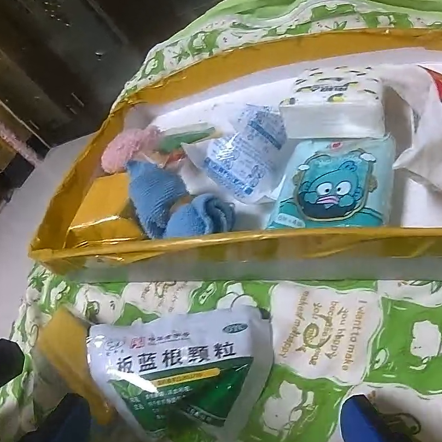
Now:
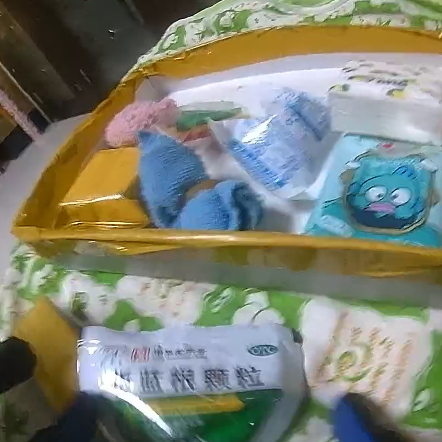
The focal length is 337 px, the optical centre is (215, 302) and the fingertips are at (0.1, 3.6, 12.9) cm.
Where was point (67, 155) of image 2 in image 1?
[69, 184]
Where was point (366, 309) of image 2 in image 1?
[324, 287]
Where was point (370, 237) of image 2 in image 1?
[317, 225]
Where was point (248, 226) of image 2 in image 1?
[221, 229]
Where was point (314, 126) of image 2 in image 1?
[273, 137]
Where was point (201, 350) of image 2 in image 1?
[185, 333]
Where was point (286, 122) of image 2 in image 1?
[248, 138]
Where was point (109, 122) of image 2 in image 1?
[103, 151]
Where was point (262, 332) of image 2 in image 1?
[235, 314]
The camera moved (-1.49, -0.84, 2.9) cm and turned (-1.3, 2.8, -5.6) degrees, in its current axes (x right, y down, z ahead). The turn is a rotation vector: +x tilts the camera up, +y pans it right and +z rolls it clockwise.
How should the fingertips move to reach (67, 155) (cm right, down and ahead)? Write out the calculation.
In image 1: (69, 184)
Lens distortion: too large to triangulate
Estimated depth ≈ 19.9 cm
Right of the camera ≈ -10.2 cm
Down from the camera ≈ -10.1 cm
Offset = (right, down, depth) - fingertips = (-10.2, -10.1, 19.9) - (0.1, 3.6, 12.9) = (-10.3, -13.7, 7.0) cm
Would closing now pinch that exact spot? no
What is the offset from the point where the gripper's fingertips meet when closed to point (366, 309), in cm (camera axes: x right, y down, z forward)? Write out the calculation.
In image 1: (324, 287)
Lens distortion: too large to triangulate
Estimated depth ≈ 11.8 cm
Right of the camera ≈ 5.7 cm
Down from the camera ≈ 0.3 cm
Offset = (right, down, depth) - fingertips = (5.7, 0.3, 11.8) - (0.1, 3.6, 12.9) = (5.6, -3.3, -1.1) cm
Would closing now pinch that exact spot? no
